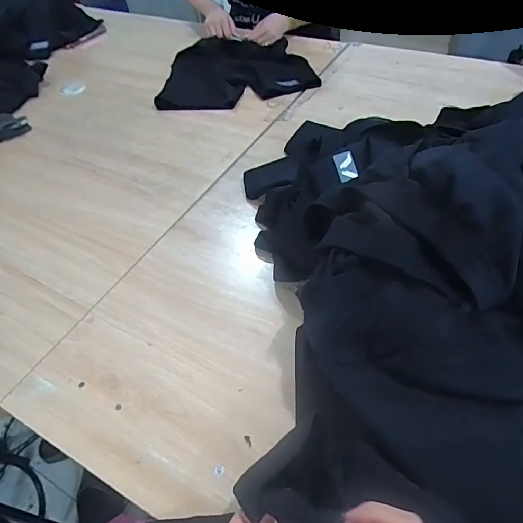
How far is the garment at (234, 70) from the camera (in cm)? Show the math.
Endpoints: (163, 86), (322, 83)
True size ~ 40.6 cm
Size in the image = sqrt((322 - 163)**2 + (86 - 83)**2) = 159 px
Focal length ~ 420 px
Depth = focal length * true size / size in the image = 420 * 40.6 / 159 = 107.2 cm
